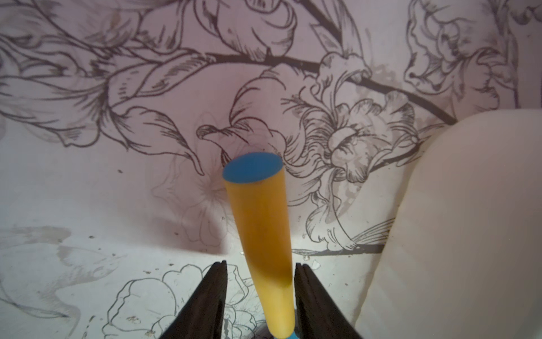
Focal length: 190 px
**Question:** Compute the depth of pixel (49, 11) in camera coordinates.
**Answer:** 0.062 meters

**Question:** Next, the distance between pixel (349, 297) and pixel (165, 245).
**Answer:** 0.133 meters

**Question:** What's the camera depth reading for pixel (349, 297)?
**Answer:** 0.141 meters

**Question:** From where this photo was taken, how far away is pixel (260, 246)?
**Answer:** 0.080 meters

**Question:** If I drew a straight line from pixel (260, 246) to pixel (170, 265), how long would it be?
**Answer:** 0.056 meters

